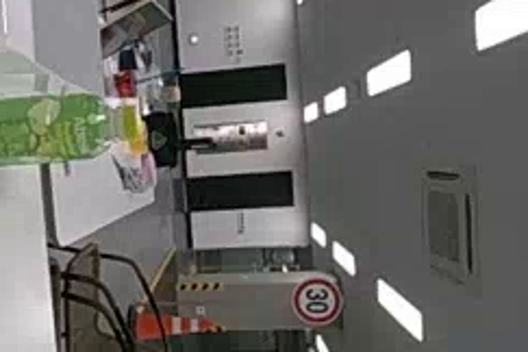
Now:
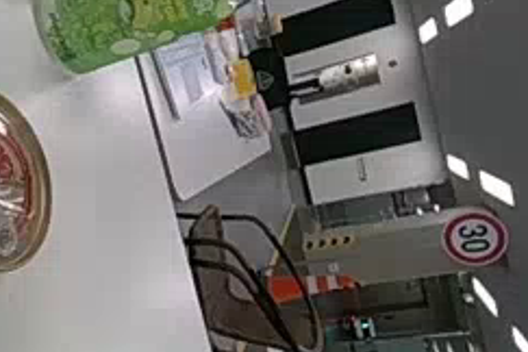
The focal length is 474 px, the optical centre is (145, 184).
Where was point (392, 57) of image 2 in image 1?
[280, 128]
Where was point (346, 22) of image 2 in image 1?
[246, 90]
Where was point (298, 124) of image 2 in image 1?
[191, 172]
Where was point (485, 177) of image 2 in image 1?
[337, 247]
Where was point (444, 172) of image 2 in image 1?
[308, 237]
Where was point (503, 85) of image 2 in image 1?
[358, 173]
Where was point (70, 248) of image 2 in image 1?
out of view
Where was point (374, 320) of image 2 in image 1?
out of view
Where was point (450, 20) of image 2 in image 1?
[328, 109]
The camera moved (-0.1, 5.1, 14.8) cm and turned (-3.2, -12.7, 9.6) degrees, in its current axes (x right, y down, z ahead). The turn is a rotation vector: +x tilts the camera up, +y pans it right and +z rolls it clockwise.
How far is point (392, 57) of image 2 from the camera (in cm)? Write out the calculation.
In image 1: (280, 128)
Lens distortion: small
With the camera's turn undone = (280, 128) rotated by (3.2, 12.7, -9.6) degrees = (390, 61)
Disparity in y = 61 - 57 = 4 px, too small to triangulate
Estimated depth ~ 693.1 cm
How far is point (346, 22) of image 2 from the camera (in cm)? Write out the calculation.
In image 1: (246, 90)
Lens distortion: small
With the camera's turn undone = (246, 90) rotated by (3.2, 12.7, -9.6) degrees = (344, 28)
Disparity in y = 28 - 22 = 6 px, too small to triangulate
Estimated depth ~ 726.7 cm
